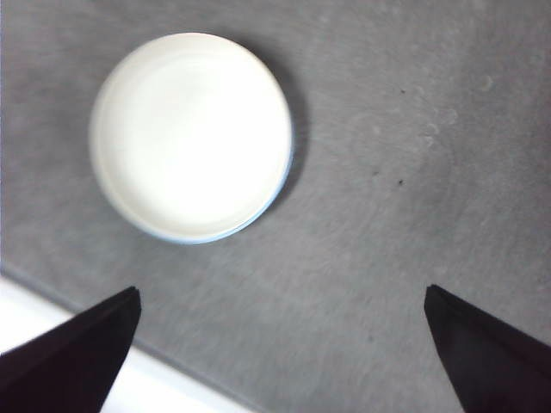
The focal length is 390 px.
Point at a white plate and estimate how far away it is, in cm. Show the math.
Position in the image: (192, 139)
Edge pixels: (190, 33), (190, 243)
Apparent size = 243 - 33 = 210 px
True size: about 21.0 cm
Depth = focal length * true size / apparent size = 390 * 21.0 / 210 = 39.0 cm
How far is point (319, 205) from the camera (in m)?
0.38
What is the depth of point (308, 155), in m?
0.39
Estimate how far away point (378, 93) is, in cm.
37.6
